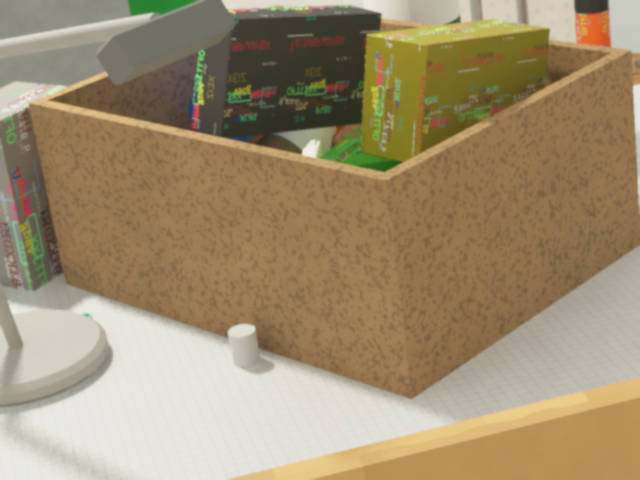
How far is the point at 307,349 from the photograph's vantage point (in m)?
1.21

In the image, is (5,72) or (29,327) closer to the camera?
(29,327)

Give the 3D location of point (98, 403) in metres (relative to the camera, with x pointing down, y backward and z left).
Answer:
(0.123, -1.201, 0.166)

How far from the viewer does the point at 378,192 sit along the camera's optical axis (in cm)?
108.9

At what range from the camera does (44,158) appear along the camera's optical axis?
1360 mm

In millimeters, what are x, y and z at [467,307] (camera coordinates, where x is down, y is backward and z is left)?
(50, -1175, -108)

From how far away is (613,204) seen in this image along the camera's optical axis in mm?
1294

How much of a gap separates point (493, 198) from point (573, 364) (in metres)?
0.13

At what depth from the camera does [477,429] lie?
852 millimetres

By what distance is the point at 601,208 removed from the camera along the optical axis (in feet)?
4.21

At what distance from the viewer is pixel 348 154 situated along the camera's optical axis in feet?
4.34

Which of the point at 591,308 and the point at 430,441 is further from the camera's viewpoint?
the point at 591,308

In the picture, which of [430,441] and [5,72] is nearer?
[430,441]

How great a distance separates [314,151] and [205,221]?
169 millimetres

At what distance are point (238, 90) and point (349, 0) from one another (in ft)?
5.47

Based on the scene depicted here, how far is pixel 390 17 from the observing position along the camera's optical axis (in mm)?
1450

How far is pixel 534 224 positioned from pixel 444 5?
0.31 m

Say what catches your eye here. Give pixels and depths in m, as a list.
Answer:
- box (284, 71): 1.270 m
